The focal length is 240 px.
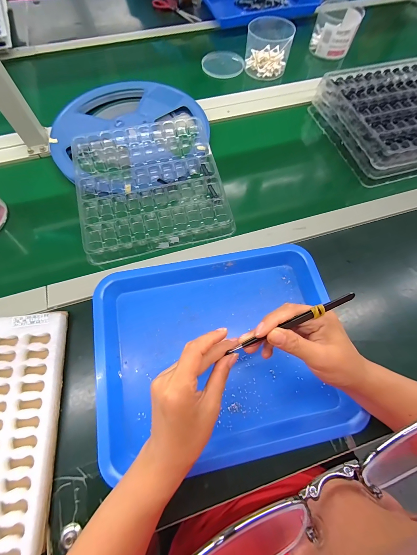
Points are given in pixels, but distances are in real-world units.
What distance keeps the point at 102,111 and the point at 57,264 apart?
35.9cm

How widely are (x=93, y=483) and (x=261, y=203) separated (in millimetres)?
904

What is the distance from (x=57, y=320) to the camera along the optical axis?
13.43 inches

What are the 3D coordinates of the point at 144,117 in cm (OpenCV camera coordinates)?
(-13.7, -34.2, 51.7)

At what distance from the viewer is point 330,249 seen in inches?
16.56

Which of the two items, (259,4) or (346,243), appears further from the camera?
(259,4)

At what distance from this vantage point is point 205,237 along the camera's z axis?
0.421 meters

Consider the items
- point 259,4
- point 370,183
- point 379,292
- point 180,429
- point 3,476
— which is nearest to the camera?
point 180,429

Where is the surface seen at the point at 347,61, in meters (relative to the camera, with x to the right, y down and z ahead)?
(0.716, -1.109, 1.247)

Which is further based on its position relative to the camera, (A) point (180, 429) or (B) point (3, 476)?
(B) point (3, 476)

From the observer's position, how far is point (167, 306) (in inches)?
14.41

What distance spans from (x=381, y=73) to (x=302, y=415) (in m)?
0.701

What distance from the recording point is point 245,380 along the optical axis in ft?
1.095

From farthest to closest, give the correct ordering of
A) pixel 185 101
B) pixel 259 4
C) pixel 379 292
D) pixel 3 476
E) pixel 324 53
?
pixel 259 4, pixel 324 53, pixel 185 101, pixel 379 292, pixel 3 476

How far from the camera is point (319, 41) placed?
628 mm

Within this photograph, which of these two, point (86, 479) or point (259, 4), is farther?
point (259, 4)

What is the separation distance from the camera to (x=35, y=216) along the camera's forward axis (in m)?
0.535

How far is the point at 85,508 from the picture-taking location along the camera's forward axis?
0.283 m

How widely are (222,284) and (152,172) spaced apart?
24.4 cm

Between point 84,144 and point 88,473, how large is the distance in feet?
1.697

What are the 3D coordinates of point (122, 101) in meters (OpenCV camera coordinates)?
(-0.190, -0.389, 0.537)

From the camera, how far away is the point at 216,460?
29.8 centimetres
